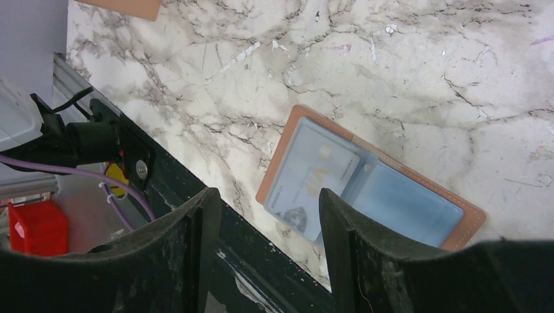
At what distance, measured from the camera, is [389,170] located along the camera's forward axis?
0.199 m

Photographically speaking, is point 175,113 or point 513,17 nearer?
point 513,17

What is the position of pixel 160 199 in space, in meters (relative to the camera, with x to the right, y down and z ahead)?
(-0.166, 0.057, 0.396)

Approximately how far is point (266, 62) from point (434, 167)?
16.6 cm

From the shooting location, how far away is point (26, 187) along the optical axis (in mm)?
636

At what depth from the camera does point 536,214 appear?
0.531ft

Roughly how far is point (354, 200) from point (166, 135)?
0.875 ft

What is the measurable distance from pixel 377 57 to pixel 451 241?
13.6cm

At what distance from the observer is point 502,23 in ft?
0.524

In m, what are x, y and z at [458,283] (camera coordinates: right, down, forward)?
(0.025, 0.017, 0.038)

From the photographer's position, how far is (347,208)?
4.35 inches

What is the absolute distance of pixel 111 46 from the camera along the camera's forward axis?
1.413 feet

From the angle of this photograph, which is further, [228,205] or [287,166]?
[228,205]

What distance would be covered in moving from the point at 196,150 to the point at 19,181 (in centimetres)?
56.5

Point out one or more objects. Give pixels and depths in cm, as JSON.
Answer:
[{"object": "marble-patterned table", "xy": [392, 65], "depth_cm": 19.8}, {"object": "tan leather-look card holder", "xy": [366, 182], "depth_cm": 20.9}]

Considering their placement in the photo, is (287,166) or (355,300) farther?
(287,166)

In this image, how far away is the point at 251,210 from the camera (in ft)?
0.981

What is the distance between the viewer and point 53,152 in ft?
1.175
